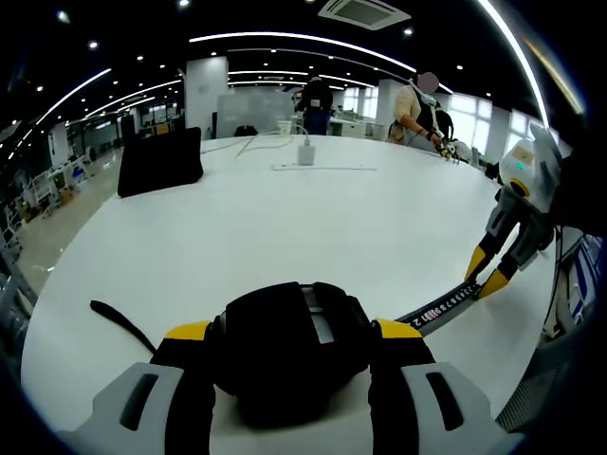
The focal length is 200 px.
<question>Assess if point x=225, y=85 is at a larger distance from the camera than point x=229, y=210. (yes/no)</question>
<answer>Yes.</answer>
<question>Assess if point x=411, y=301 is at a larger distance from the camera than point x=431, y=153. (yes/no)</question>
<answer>No.</answer>
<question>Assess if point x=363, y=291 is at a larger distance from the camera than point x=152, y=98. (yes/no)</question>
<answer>No.</answer>
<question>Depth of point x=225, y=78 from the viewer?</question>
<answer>Seen from the camera, point x=225, y=78 lies at a depth of 3.327m.</answer>
